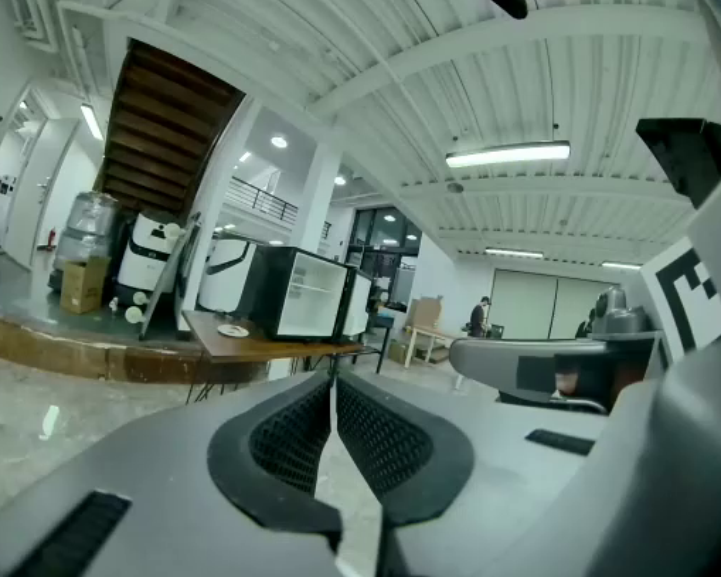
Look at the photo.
### distance the spot at (244, 258) and the spot at (503, 128)
(in m) Leave out the unit.
3.40

### How far apart, point to point, are the spot at (318, 177) and the spot at (418, 213)? (in m) Leave out the unit.
2.77

### In terms of depth, which comes first from the camera: the spot at (418, 213) or the spot at (503, 128)?
spot at (503, 128)

### Which of these two is further from the camera: the spot at (456, 204), the spot at (244, 258)?
spot at (456, 204)

